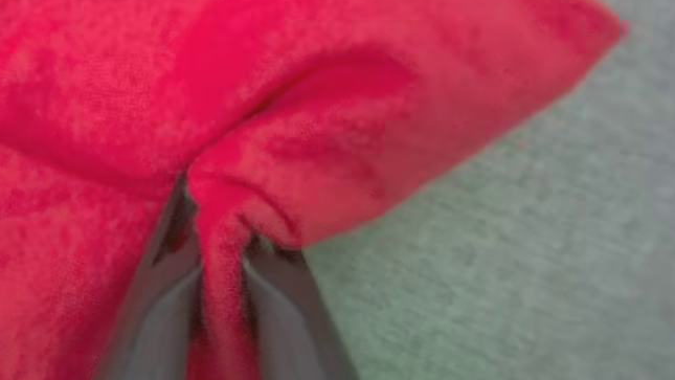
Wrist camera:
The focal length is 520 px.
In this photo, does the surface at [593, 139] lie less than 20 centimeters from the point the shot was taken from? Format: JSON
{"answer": true}
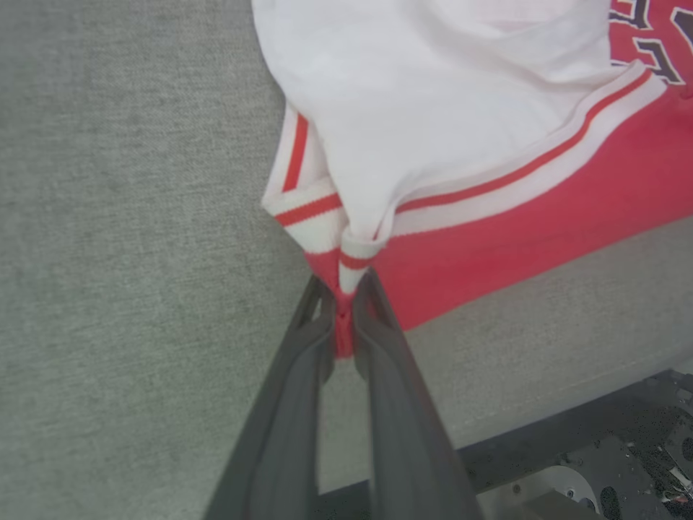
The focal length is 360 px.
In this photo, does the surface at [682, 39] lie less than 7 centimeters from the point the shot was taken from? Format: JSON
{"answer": false}
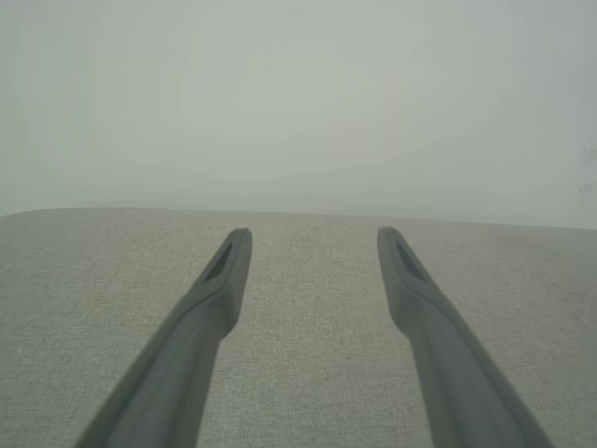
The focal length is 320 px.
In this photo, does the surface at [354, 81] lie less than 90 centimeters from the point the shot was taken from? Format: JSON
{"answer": true}
